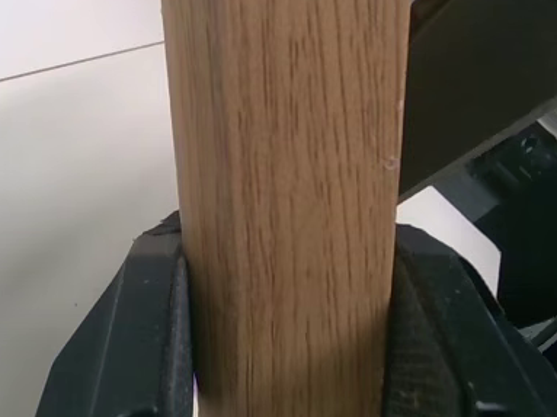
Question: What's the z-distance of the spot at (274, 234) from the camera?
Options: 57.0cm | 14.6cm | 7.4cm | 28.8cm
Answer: 7.4cm

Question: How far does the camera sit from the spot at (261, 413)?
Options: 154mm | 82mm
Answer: 82mm

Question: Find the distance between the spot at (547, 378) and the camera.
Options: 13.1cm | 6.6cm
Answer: 6.6cm

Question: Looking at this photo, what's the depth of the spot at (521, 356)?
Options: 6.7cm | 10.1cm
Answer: 6.7cm

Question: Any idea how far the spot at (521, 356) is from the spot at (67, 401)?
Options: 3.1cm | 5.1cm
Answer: 5.1cm

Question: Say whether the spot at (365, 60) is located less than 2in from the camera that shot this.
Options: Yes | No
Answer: No

